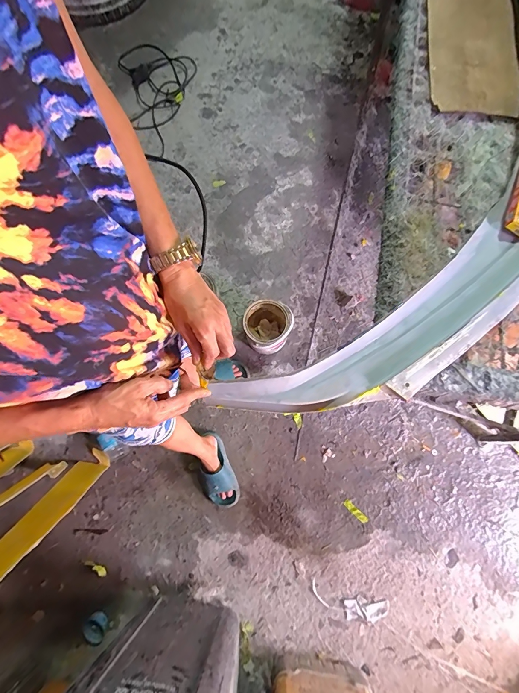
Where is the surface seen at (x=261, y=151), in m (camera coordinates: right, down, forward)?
(0.009, -0.916, 1.574)

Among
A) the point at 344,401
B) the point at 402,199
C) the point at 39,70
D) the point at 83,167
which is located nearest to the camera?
the point at 39,70

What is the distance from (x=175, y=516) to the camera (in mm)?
1222

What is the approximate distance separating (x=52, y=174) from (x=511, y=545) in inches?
63.83

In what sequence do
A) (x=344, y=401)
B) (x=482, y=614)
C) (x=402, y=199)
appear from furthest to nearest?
1. (x=482, y=614)
2. (x=402, y=199)
3. (x=344, y=401)

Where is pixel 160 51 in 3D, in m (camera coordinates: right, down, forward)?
(-0.506, -1.509, 1.712)

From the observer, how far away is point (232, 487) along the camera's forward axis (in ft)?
3.933

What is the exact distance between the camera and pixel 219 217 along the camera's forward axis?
4.935 feet

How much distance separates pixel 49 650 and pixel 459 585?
1410 millimetres

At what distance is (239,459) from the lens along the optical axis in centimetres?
126.1

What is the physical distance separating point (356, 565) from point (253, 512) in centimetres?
39.8

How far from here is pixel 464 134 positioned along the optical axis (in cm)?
66.4

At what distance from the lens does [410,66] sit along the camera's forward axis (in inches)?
28.33

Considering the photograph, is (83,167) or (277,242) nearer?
(83,167)

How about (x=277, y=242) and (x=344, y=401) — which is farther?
(x=277, y=242)

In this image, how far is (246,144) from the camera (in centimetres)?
158.5

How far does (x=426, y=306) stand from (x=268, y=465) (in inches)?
36.07

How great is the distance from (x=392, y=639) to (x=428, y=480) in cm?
52.9

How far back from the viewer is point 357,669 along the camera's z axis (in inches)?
42.19

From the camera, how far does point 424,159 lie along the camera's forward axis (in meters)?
0.653

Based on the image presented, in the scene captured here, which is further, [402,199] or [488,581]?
[488,581]

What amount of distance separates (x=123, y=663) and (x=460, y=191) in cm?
127.6

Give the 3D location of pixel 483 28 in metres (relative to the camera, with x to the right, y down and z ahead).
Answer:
(0.501, -0.710, 0.747)
